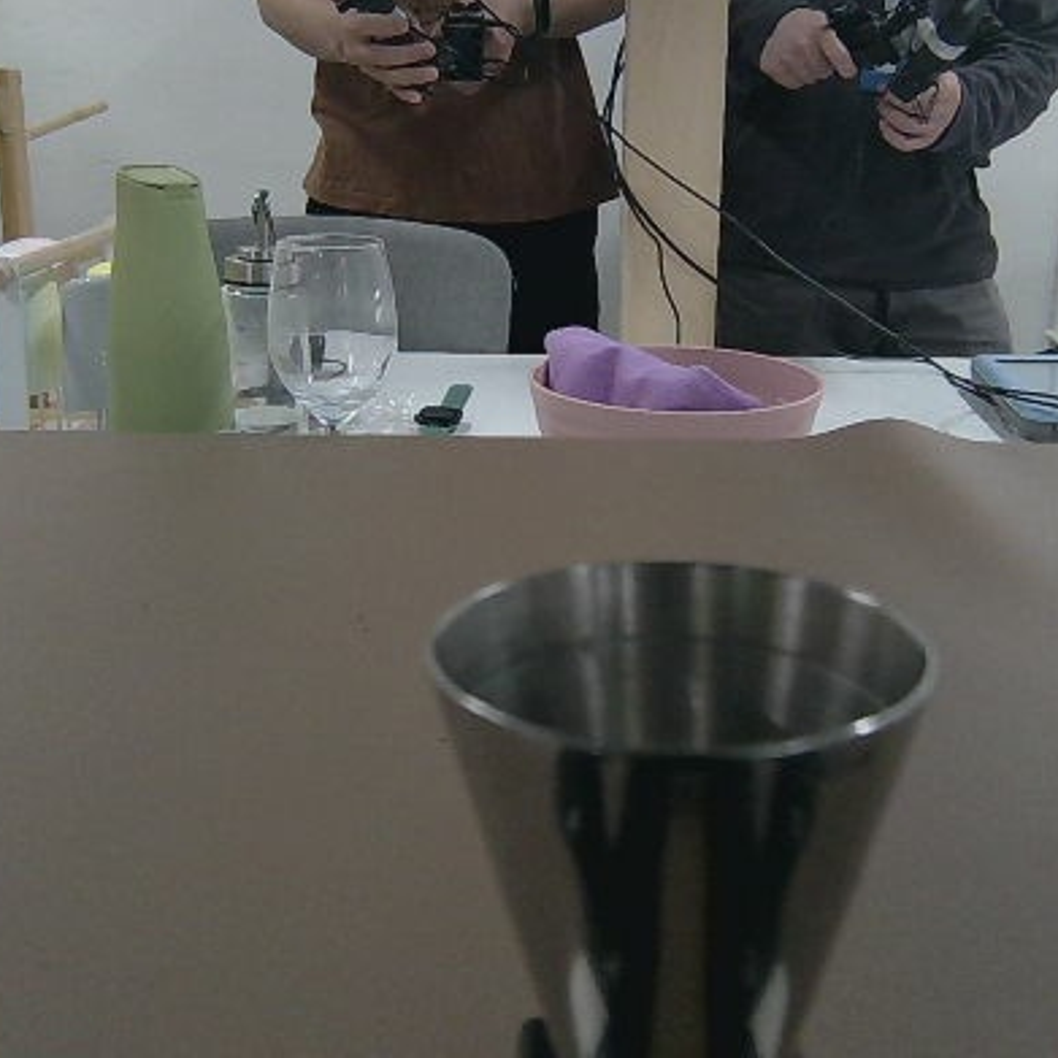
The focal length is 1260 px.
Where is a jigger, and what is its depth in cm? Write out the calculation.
Location: (702, 902)
Opposite edges: (477, 810), (880, 810)
Apparent size = 880 - 477 = 403 px
Physical size: about 5.7 cm
Depth = focal length * physical size / apparent size = 1260 * 5.7 / 403 = 17.8 cm
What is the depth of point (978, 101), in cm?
147.7
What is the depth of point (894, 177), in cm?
153.3
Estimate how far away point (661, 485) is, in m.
0.59
